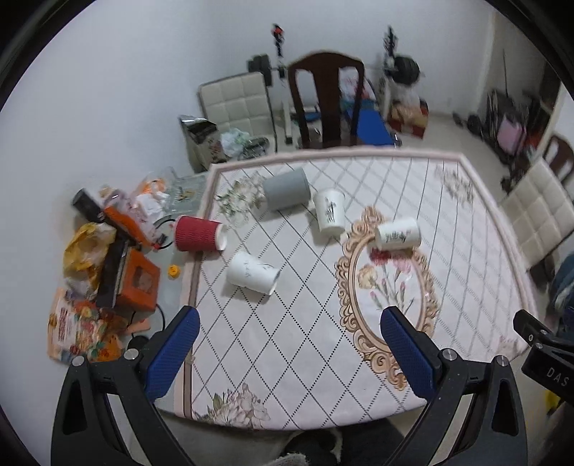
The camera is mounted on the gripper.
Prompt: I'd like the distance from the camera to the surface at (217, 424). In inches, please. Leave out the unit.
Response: 11.9

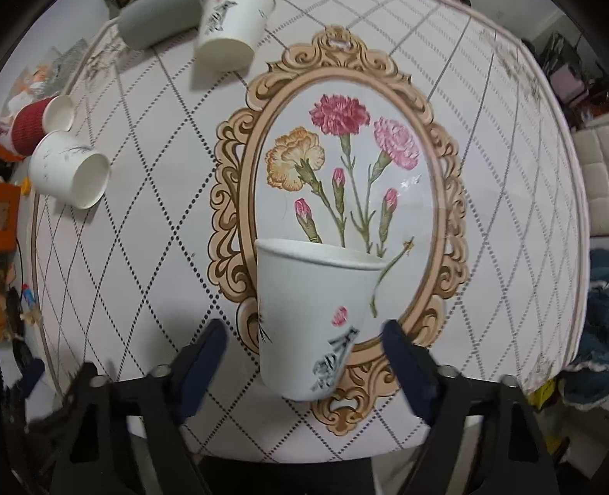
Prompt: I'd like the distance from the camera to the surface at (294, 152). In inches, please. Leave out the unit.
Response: 6.9

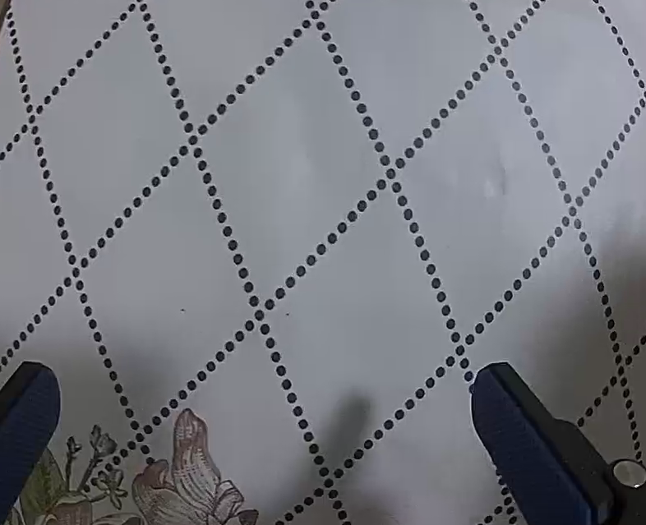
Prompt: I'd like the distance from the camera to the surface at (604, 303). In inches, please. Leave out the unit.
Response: 6.5

